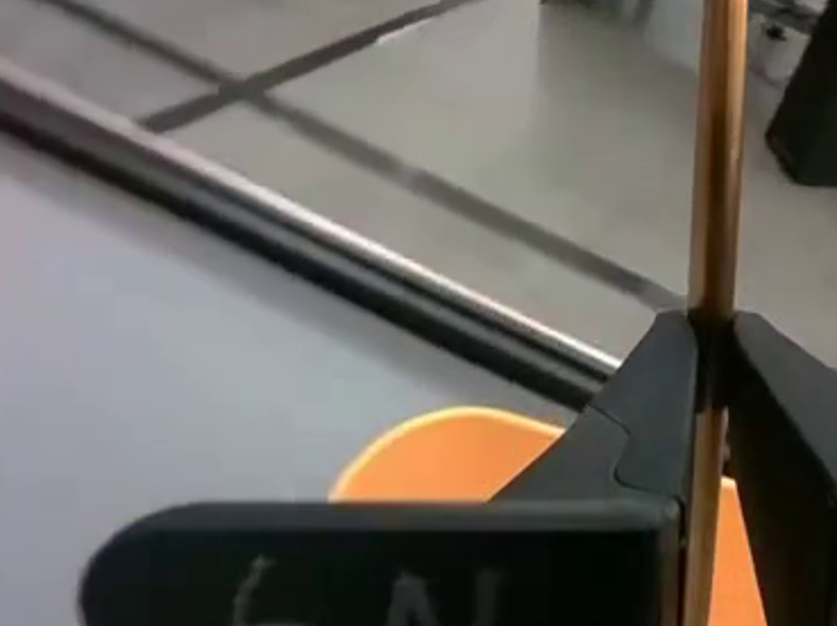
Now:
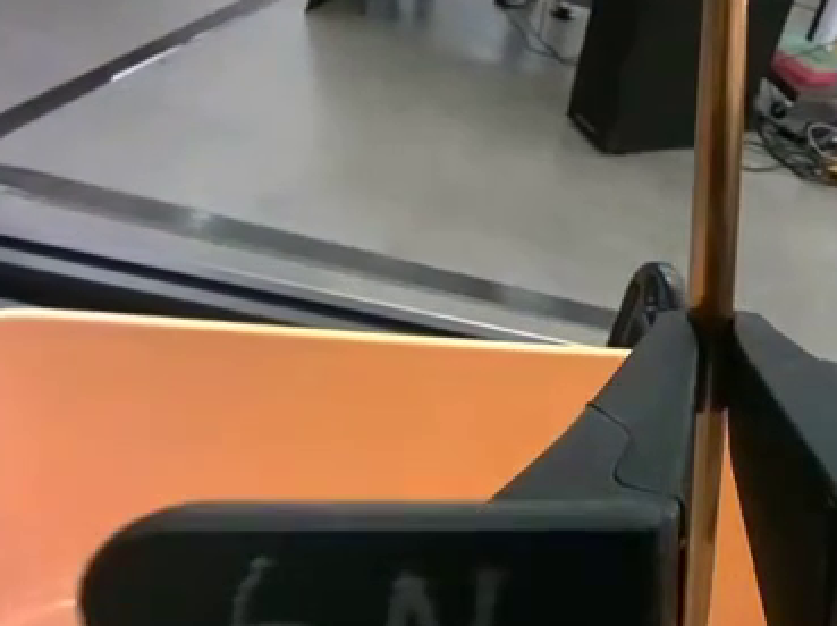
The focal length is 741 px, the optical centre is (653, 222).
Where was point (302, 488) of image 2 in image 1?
hidden
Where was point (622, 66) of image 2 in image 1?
[829, 100]
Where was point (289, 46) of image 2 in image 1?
[521, 30]
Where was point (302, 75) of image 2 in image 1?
[529, 60]
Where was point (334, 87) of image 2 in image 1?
[555, 75]
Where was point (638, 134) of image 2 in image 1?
[831, 168]
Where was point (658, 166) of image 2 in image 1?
out of view
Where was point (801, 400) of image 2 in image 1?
on the gripper
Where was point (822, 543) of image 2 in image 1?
on the gripper
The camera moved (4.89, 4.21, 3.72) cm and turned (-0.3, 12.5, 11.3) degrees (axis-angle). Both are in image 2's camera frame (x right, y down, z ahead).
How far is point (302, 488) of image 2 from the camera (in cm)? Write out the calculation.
Match in image 1: hidden, so can't triangulate
Estimated depth: about 18.0 cm
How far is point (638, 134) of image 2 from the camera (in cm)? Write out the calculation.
Match in image 1: (831, 168)
Lens distortion: small
Without the rotation = (831, 168) rotated by (0.3, -12.5, -11.3) degrees = (653, 148)
Parallax in x = 653 - 638 = 15 px
Pixels from centre = 653 - 653 = 0 px
Depth = (focal length * move right - pixels from centre * move ahead) / parallax = (741 * 4.89 - 0 * 3.72) / 15 = (3623.49 - 0) / 15 = 3623.49 / 15 = 241.6 cm
